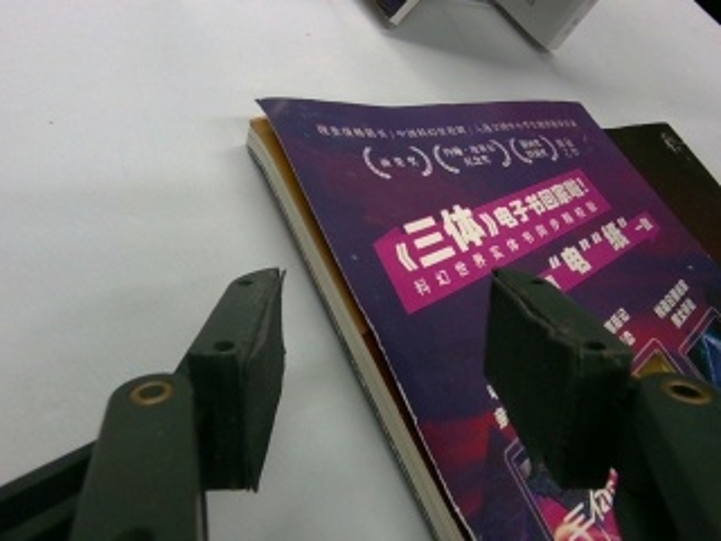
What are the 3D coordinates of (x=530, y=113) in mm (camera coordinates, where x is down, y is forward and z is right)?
(-74, 234, 81)

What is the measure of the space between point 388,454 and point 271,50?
16.7 cm

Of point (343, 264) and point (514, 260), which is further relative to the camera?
point (514, 260)

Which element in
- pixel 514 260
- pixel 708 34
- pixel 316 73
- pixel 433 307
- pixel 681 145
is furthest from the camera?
pixel 708 34

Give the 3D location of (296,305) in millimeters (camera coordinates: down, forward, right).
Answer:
(10, 144, -19)

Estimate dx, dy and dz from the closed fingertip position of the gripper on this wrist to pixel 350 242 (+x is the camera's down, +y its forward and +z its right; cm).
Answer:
(-1.6, 3.1, -0.9)

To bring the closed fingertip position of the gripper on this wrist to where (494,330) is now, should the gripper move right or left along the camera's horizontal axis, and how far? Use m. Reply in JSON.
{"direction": "right", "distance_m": 0.021}

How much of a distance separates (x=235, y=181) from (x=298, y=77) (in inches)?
2.68

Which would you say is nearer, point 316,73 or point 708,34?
point 316,73

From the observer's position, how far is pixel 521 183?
201mm

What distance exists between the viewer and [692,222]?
0.808 feet

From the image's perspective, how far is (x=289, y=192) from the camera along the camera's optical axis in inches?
5.94

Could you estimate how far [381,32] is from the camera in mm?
248

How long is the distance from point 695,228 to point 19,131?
0.285 m

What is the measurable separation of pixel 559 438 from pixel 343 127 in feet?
0.421

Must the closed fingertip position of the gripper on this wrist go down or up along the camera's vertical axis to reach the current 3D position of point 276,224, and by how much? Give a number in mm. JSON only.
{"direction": "up", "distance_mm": 22}

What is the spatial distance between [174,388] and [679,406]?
66 mm

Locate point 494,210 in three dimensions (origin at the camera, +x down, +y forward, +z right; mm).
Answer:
(-22, 184, 50)

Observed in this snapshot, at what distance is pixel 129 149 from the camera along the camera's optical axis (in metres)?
0.151

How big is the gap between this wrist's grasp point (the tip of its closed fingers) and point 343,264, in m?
0.029

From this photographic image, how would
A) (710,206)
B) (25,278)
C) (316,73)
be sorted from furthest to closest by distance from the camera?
(710,206), (316,73), (25,278)

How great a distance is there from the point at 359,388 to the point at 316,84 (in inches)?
5.18

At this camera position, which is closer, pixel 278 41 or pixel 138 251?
pixel 138 251

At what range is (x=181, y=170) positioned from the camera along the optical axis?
15.4 cm

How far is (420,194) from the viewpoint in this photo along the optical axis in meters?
0.171

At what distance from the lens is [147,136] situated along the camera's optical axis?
0.513 feet

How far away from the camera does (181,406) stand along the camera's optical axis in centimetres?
6.2
